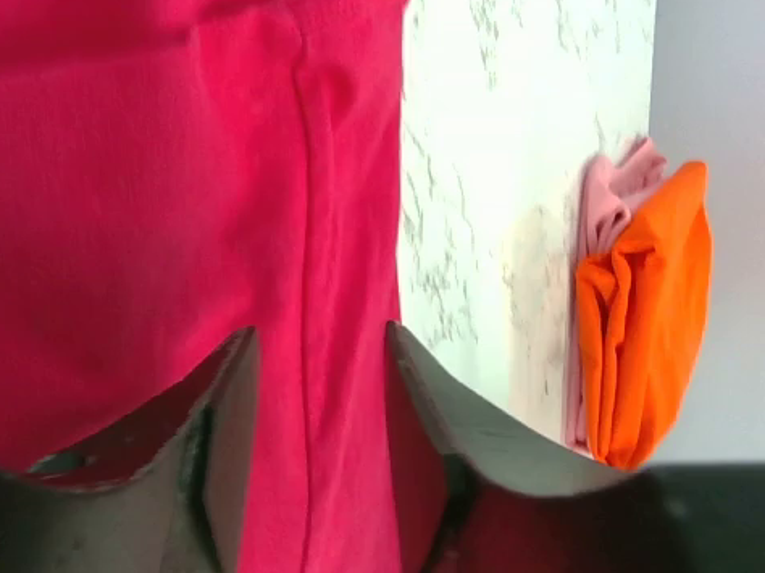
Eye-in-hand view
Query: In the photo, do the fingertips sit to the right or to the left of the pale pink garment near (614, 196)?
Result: left
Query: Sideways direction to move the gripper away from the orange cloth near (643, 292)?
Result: left
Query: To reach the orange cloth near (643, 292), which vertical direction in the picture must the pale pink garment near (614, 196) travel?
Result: down
